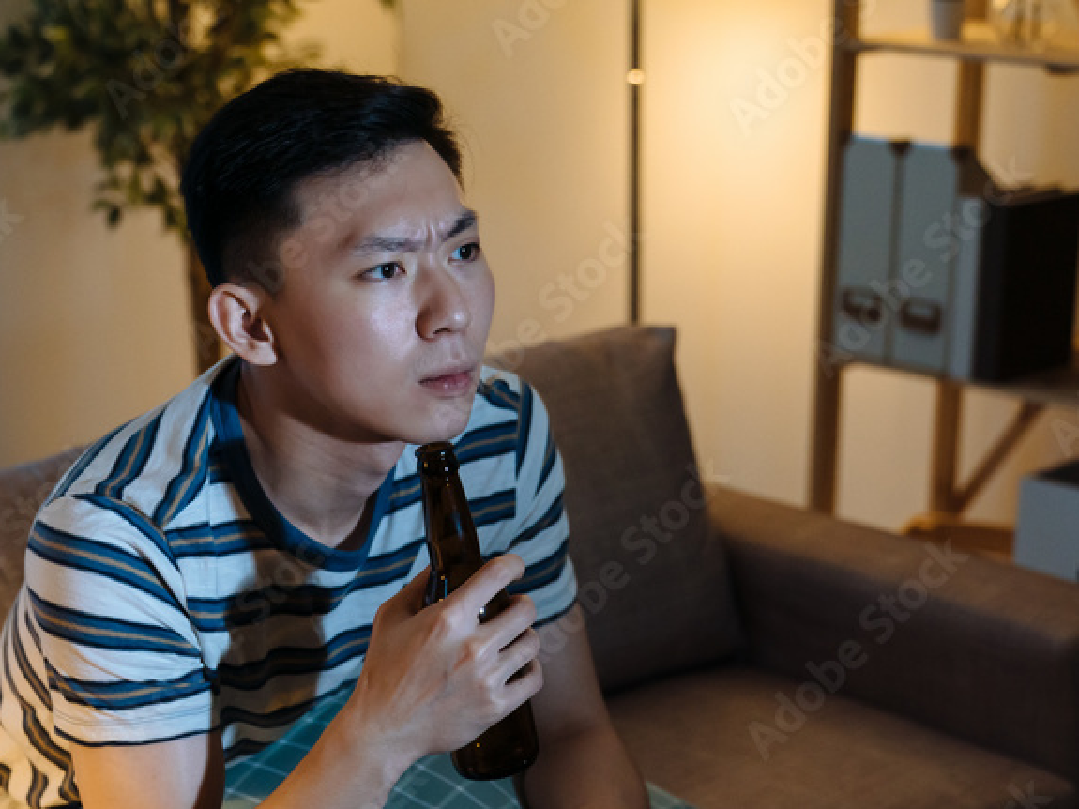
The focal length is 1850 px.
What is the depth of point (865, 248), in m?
3.049
